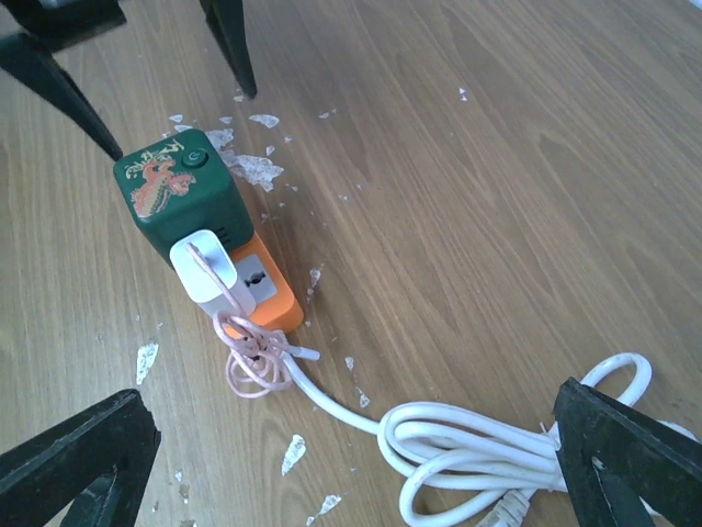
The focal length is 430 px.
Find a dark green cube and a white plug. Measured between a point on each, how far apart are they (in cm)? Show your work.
Dark green cube: at (177, 183), depth ≈ 23.1 cm
White plug: at (203, 291), depth ≈ 22.2 cm
Difference in the image plane ≈ 6.0 cm
Depth difference = 23.1 − 22.2 = 0.9 cm
Total distance = √(difference in the image plane² + depth difference²) = √(6.0² + 0.9²) = 6.1 cm
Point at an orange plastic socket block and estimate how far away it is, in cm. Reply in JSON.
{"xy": [279, 312], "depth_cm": 26.1}
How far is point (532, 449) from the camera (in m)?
0.222
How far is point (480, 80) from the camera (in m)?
0.383
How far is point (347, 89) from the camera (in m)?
0.388
